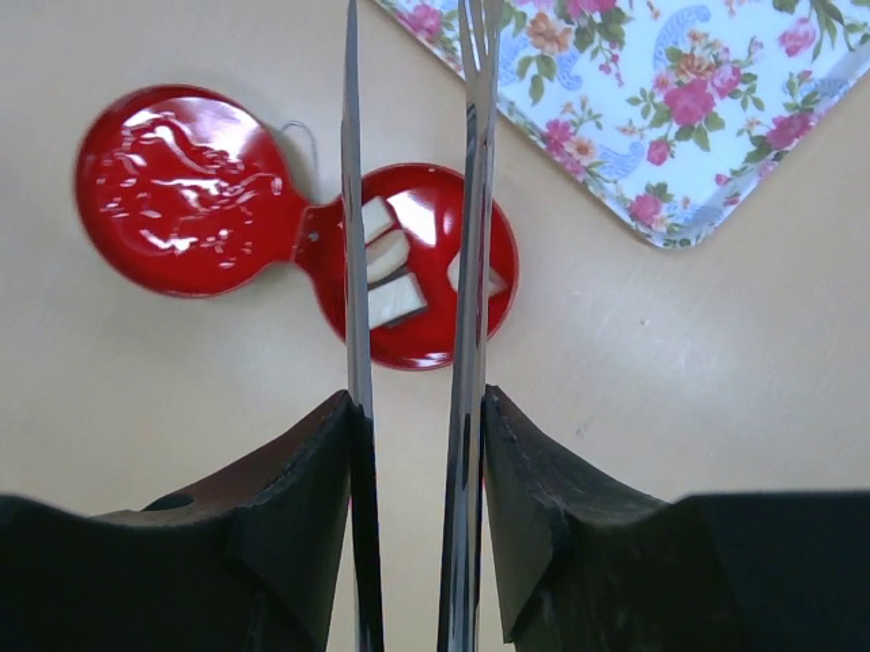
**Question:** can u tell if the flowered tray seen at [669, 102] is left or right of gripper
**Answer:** right

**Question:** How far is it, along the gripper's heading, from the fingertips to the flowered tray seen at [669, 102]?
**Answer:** about 19.9 centimetres

